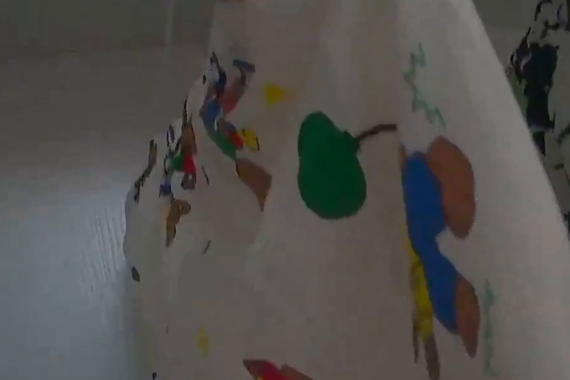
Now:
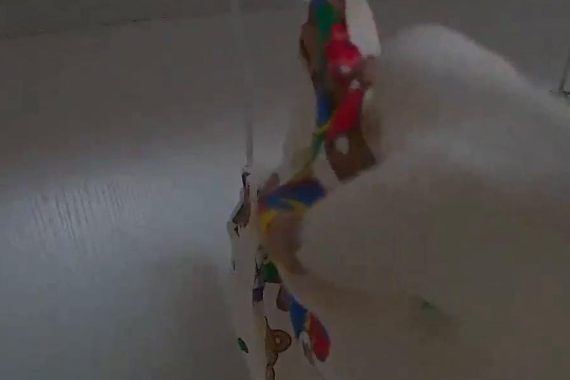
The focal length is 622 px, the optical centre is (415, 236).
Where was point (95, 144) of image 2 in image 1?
[112, 133]
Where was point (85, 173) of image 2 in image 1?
[102, 156]
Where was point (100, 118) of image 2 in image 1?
[118, 113]
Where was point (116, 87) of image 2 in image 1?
[132, 90]
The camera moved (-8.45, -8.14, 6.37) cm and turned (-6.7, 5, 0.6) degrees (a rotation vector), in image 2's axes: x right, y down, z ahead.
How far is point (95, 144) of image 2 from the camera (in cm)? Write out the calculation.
Match in image 1: (112, 133)
Lens distortion: too large to triangulate
Depth by eye ≈ 42.7 cm
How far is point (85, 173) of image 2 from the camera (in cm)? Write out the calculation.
Match in image 1: (102, 156)
Lens distortion: too large to triangulate
Depth by eye ≈ 42.2 cm
